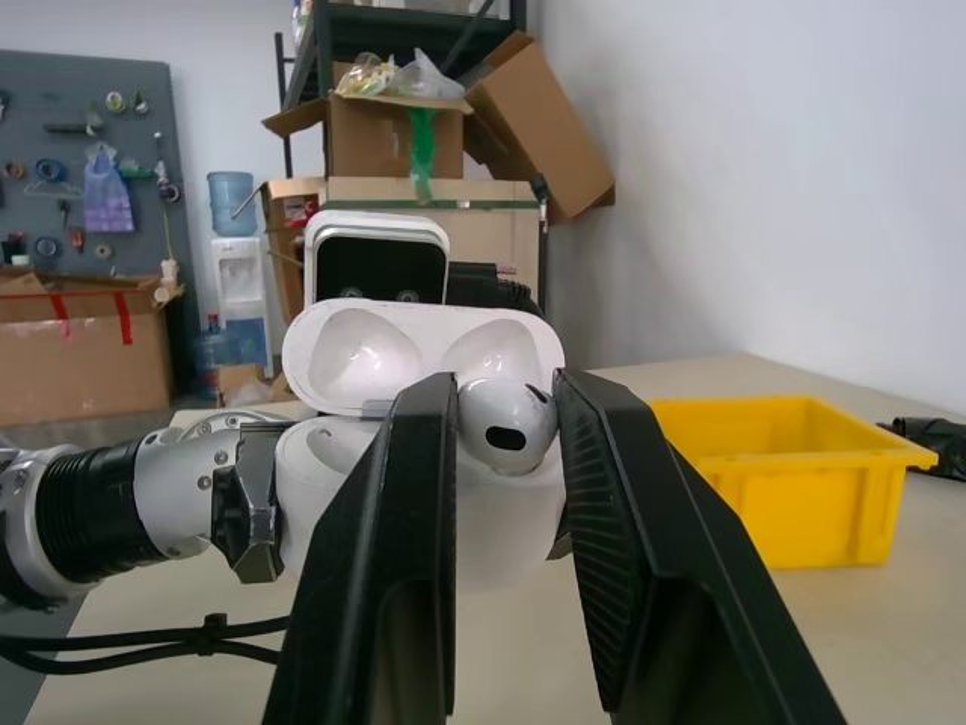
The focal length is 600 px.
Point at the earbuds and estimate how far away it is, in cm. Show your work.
Pixel: (507, 417)
Edges: (507, 378), (507, 475)
Span in the image = 475 − 378 = 97 px
Real span ≈ 1.6 cm
Distance from the camera = focal length × real span / span in the image = 600 × 1.6 / 97 = 9.9 cm
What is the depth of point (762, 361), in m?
0.88
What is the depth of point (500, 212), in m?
1.08
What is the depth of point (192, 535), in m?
0.24
